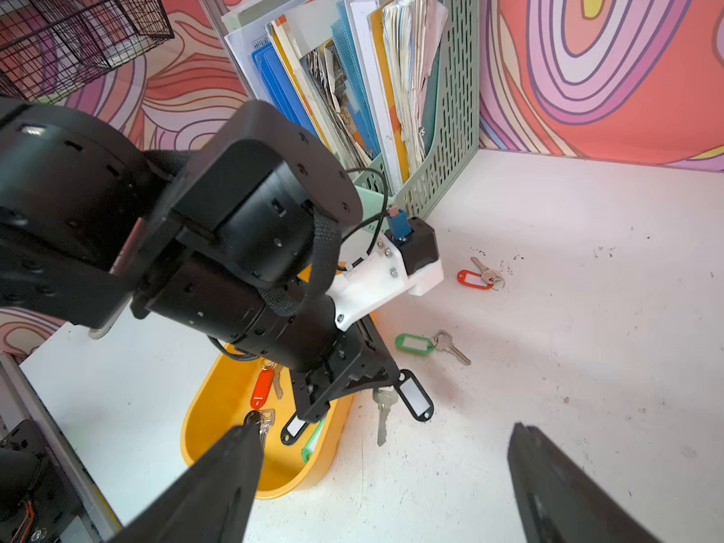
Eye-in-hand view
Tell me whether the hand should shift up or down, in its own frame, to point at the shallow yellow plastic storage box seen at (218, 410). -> Down.
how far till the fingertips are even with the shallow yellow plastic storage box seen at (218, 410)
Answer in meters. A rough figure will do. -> Approx. 0.19 meters.
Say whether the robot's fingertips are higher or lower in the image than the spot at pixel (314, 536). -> Higher.
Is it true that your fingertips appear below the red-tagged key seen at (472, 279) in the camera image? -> Yes.
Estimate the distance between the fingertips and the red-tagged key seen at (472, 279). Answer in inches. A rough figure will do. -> Approx. 14 inches.
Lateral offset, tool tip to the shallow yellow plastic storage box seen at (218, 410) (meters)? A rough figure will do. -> 0.20 meters left.
